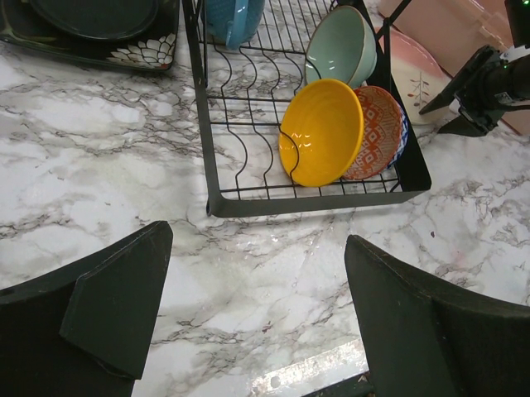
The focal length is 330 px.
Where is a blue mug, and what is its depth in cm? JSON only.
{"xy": [233, 20], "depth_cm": 38.8}
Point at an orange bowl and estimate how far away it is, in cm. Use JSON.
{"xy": [382, 111], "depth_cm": 39.0}
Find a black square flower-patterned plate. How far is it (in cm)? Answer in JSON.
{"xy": [146, 51], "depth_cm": 41.2}
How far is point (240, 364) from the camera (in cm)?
33.3
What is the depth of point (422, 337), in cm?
7.4
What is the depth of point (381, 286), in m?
0.101
